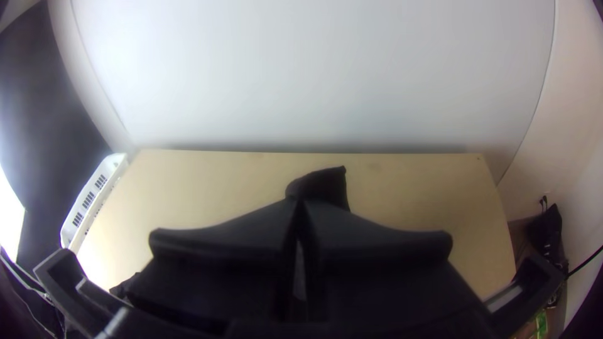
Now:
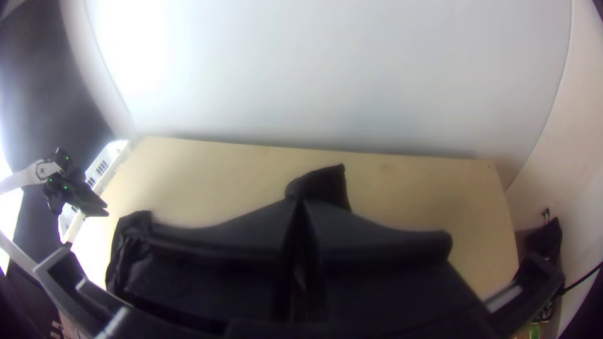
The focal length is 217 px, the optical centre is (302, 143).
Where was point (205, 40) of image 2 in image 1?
[197, 51]
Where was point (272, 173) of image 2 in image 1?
[269, 178]
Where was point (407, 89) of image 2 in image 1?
[397, 88]
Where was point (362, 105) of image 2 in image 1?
[353, 107]
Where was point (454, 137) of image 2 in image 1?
[446, 132]
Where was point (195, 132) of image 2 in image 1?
[190, 142]
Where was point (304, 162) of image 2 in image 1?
[299, 166]
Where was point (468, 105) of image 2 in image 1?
[458, 100]
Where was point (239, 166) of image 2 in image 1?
[236, 173]
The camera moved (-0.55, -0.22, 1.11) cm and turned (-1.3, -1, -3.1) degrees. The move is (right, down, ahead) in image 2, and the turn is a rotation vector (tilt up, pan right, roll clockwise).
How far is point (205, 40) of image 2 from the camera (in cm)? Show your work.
Match in image 1: (197, 51)
Lens distortion: too large to triangulate
Depth ≈ 52.0 cm
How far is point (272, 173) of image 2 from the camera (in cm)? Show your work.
Match in image 1: (269, 178)
Lens distortion: small
Without the rotation = (269, 178) rotated by (1.3, 1, 3.1) degrees = (271, 171)
Shift in y = 171 - 173 = -2 px, too small to triangulate
Depth ≈ 49.8 cm
